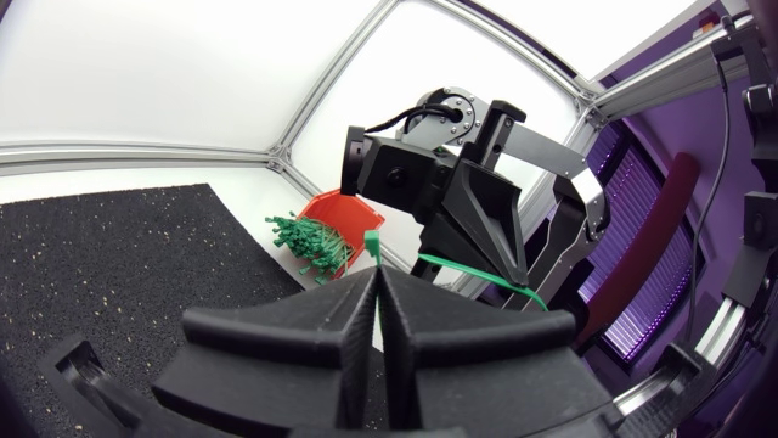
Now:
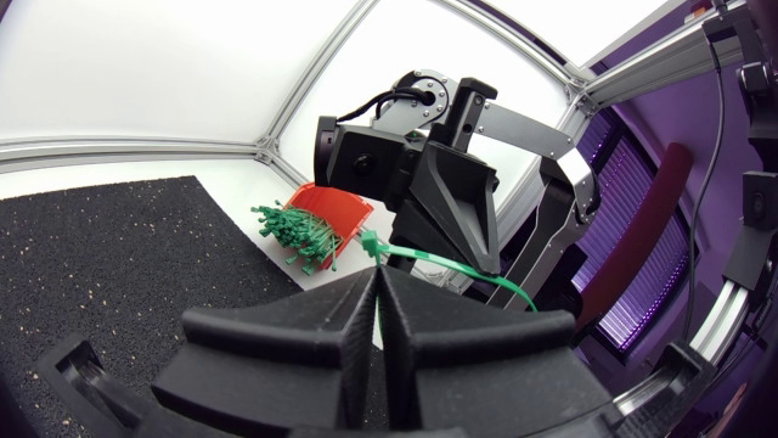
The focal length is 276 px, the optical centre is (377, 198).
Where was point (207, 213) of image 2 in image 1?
[221, 222]
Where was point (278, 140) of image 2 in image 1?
[291, 149]
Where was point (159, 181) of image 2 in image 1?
[173, 189]
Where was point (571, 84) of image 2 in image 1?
[581, 97]
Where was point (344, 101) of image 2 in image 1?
[357, 112]
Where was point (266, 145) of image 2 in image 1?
[278, 153]
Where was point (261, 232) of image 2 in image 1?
[275, 243]
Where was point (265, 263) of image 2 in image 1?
[278, 273]
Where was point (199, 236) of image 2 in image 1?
[214, 245]
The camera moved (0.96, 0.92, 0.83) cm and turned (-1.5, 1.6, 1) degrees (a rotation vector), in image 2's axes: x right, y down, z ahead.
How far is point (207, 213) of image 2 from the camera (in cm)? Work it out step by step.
Same point in image 1: (221, 222)
Lens distortion: too large to triangulate
Estimated depth ≈ 43.8 cm
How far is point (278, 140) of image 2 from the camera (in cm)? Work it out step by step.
Same point in image 1: (291, 149)
Lens distortion: small
Corrected for the turn = (291, 149) rotated by (1.5, -1.6, -1) degrees = (281, 143)
Disparity in x = 281 - 278 = 3 px, too small to triangulate
Estimated depth ≈ 85.8 cm
